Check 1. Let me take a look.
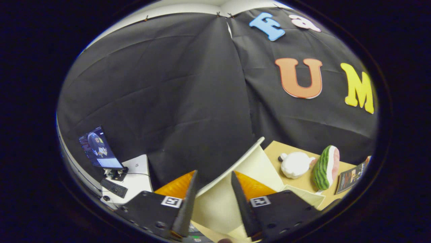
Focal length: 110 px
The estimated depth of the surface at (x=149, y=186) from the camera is 0.47 m.
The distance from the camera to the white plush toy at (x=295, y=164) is 0.35 m.
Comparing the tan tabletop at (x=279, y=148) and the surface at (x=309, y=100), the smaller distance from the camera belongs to the surface at (x=309, y=100).
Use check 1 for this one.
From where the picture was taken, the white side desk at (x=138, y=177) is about 0.53 m away.
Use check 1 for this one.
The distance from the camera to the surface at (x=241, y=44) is 0.69 m.
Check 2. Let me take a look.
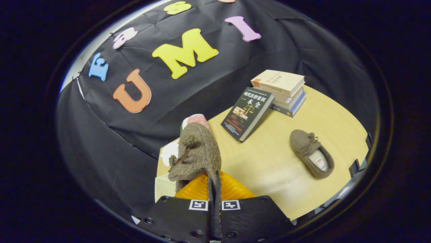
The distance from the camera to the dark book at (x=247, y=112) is 0.48 m.
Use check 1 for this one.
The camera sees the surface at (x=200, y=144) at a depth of 0.84 m.
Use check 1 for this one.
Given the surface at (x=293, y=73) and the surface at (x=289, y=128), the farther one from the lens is the surface at (x=289, y=128).
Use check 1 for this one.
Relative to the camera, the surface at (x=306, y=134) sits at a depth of 0.57 m.
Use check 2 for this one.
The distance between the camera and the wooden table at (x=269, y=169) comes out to 0.32 m.
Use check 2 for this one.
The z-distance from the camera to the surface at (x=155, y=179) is 0.31 m.
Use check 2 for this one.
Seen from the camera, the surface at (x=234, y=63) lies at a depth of 0.62 m.
